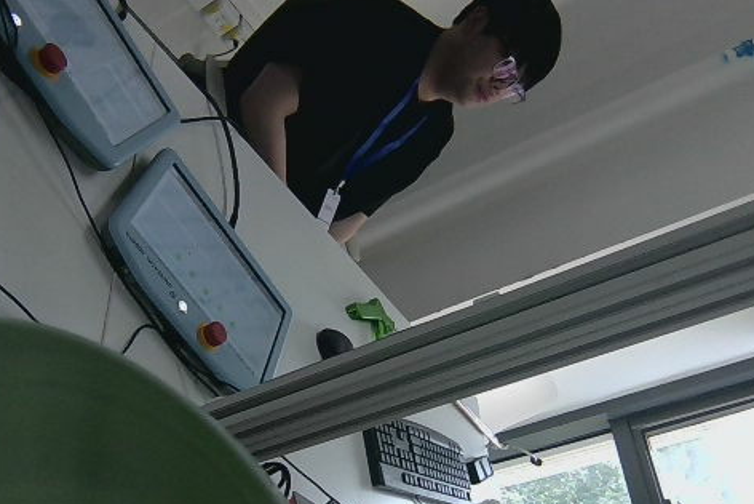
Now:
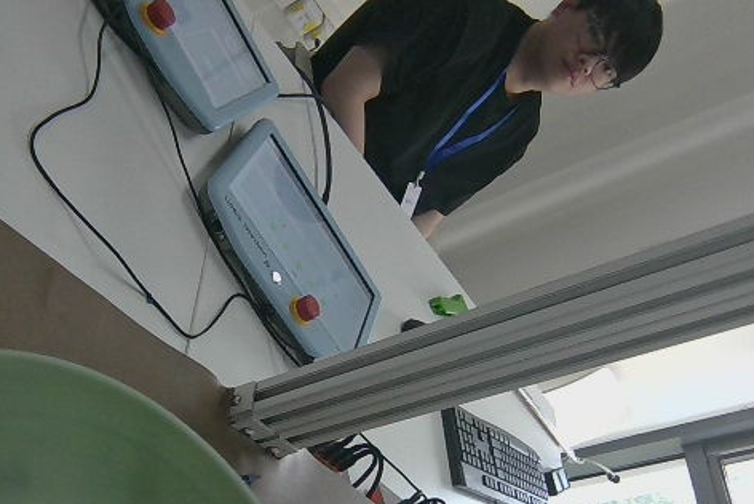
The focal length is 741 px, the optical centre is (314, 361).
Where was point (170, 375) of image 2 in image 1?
hidden
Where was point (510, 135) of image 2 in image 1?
[425, 140]
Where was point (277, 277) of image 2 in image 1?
[183, 306]
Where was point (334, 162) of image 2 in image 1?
[242, 182]
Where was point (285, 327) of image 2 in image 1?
[193, 353]
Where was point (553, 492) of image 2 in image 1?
[475, 480]
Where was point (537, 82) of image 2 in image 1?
[447, 92]
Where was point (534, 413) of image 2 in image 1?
[456, 406]
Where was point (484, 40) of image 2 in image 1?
[389, 51]
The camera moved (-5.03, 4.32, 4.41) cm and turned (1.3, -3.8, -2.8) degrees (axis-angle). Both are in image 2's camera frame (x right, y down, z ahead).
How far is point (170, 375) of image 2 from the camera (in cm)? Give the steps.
Same point in image 1: hidden, so can't triangulate
Depth by eye ≈ 52.4 cm
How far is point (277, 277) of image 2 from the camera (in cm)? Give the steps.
Same point in image 1: (183, 306)
Lens distortion: small
With the camera's turn undone = (183, 306) rotated by (-1.3, 3.8, 2.8) degrees = (236, 318)
Shift in x = 236 - 277 = -41 px
Pixels from centre = 236 - 314 = -78 px
Depth = (focal length * move right - pixels from centre * move ahead) / shift = (741 * (-5.03) - (-78) * 4.41) / (-41) = (-3727.23 - (-343.98)) / (-41) = -3383.25 / (-41) = 82.5 cm
